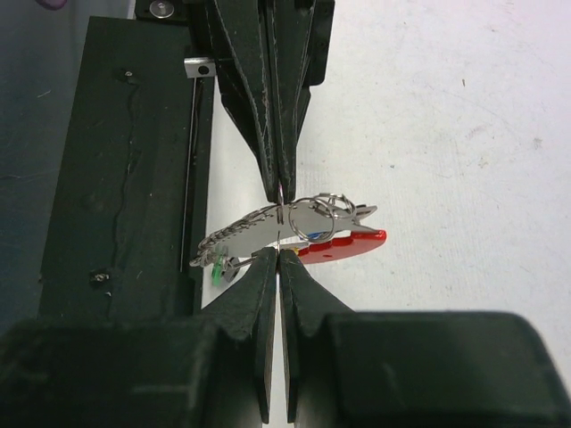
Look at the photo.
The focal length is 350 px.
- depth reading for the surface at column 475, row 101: 0.485 m
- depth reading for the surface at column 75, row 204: 0.365 m
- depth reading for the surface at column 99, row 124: 0.395 m
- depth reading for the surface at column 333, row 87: 0.458 m
